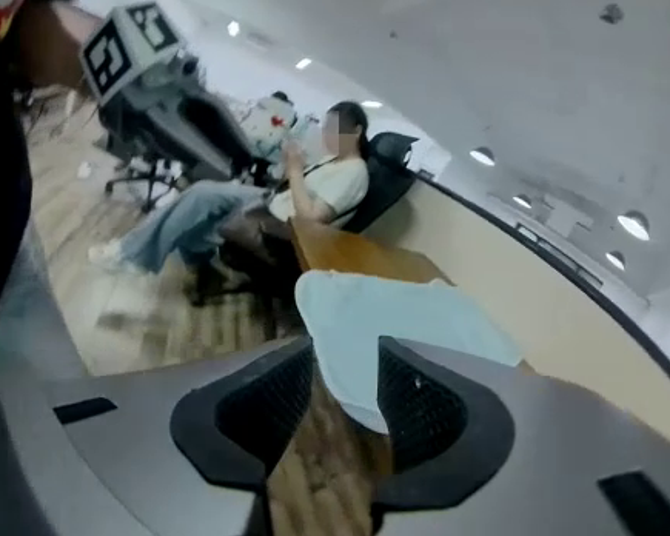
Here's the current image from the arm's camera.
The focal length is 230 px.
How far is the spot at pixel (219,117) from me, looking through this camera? 201 mm
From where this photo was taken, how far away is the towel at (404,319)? 445 mm
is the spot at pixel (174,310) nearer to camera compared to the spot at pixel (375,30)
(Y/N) Y
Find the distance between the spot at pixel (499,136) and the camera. 3755 mm
